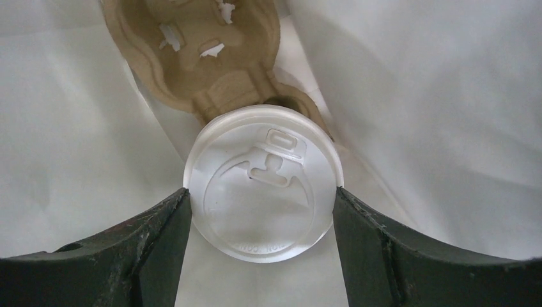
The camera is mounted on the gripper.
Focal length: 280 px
<question>I'd like the distance from the camera to the white lid located at 262,185.</question>
<answer>around 14.0 centimetres</answer>
